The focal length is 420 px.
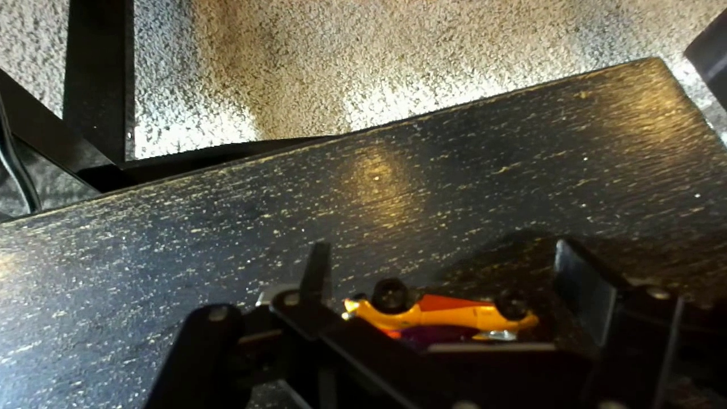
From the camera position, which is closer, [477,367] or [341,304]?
[477,367]

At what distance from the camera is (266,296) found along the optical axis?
17.3 cm

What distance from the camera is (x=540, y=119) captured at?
0.698ft

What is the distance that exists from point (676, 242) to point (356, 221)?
0.475ft

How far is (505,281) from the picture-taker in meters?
0.18

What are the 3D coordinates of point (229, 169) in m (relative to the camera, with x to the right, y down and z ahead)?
(-0.065, -0.018, 0.198)

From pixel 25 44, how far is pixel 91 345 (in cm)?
74.6

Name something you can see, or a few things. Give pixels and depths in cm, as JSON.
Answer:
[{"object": "small toy car", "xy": [448, 318], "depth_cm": 15.0}]

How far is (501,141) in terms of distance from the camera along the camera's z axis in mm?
207

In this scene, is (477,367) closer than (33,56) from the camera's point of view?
Yes

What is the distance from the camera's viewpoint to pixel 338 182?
197 mm

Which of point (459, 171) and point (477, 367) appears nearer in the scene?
point (477, 367)

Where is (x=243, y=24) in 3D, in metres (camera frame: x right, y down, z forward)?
(-0.218, -0.325, 0.740)

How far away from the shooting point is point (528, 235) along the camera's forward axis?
189 millimetres

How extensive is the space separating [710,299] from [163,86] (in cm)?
73.8

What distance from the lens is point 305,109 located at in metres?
0.69

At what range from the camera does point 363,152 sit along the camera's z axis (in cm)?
20.4

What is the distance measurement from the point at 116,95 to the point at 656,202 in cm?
59.7
